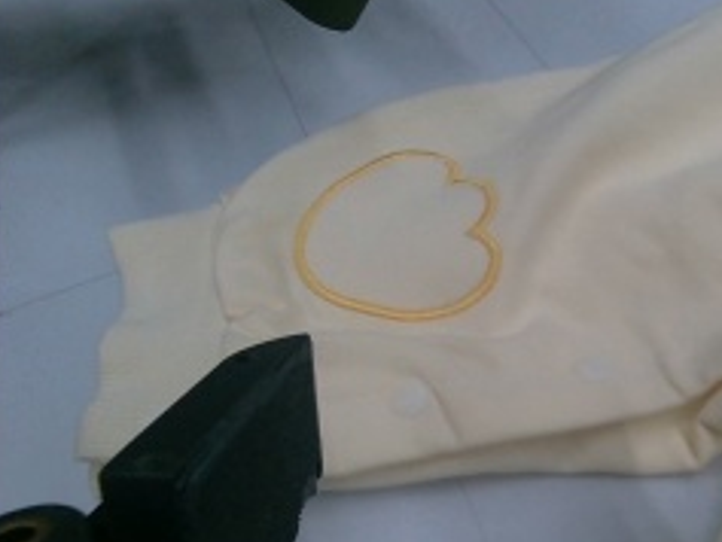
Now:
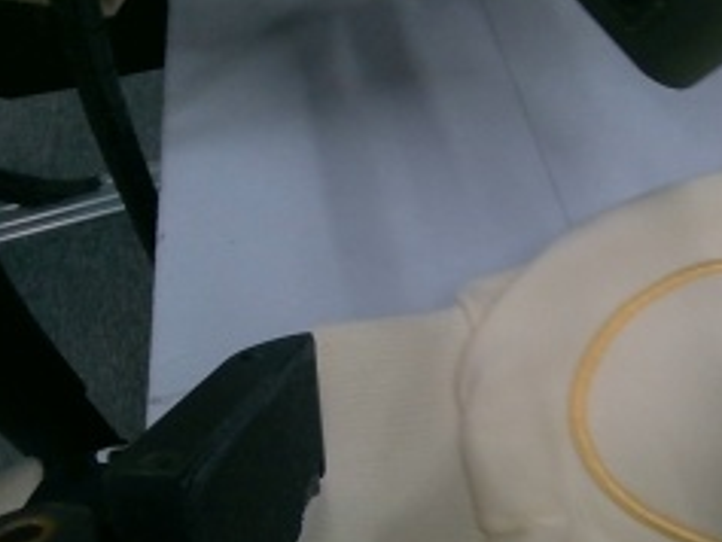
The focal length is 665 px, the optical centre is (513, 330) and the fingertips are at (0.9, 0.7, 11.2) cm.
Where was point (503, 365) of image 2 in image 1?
[241, 224]
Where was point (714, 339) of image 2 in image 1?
[395, 199]
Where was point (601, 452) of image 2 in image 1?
[313, 271]
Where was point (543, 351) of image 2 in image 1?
[277, 220]
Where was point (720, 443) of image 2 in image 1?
[396, 256]
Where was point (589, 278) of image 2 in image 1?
[310, 173]
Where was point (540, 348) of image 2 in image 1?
[275, 219]
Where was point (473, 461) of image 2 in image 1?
[220, 281]
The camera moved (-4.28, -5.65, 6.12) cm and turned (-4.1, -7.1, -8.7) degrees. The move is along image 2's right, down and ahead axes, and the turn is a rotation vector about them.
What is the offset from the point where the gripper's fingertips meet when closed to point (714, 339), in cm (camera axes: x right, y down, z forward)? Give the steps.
Match in image 1: (395, 199)
Lens distortion: small
Without the rotation = (395, 199) rotated by (4.1, 7.1, 8.7) degrees = (502, 141)
Parallax in x = 502 - 714 = -212 px
Pixels from centre = 502 - 513 = -11 px
Depth = (focal length × move right - pixels from centre × move ahead) / parallax = (665 × (-4.28) - (-11) × 6.12) / (-212) = (-2846.2 - (-67.32)) / (-212) = -2778.88 / (-212) = 13.1 cm
Right of the camera = (x - centre x) × depth / focal length = (714 - 513) × 13.1 / 665 = 4.0 cm
Down from the camera = (y - centre y) × depth / focal length = (339 - 330) × 13.1 / 665 = 0.2 cm
From the fingertips = (right, down, depth) - fingertips = (4.0, 0.2, 13.1) - (0.9, 0.7, 11.2) = (3.1, -0.5, 1.9) cm
Would the fingertips close on that exact spot? no
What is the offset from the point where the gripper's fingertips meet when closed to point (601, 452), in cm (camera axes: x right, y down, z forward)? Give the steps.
Match in image 1: (313, 271)
Lens distortion: small
Without the rotation = (313, 271) rotated by (4.1, 7.1, 8.7) degrees = (413, 202)
Parallax in y = 202 - 452 = -250 px
Pixels from centre = 202 - 330 = -128 px
Depth = (focal length × move down - pixels from centre × move ahead) / parallax = (665 × (-5.65) - (-128) × 6.12) / (-250) = (-3757.25 - (-783.36)) / (-250) = -2973.89 / (-250) = 11.9 cm
Right of the camera = (x - centre x) × depth / focal length = (601 - 513) × 11.9 / 665 = 1.6 cm
Down from the camera = (y - centre y) × depth / focal length = (452 - 330) × 11.9 / 665 = 2.2 cm
From the fingertips = (right, down, depth) - fingertips = (1.6, 2.2, 11.9) - (0.9, 0.7, 11.2) = (0.7, 1.5, 0.7) cm
Would the fingertips close on that exact spot? maybe
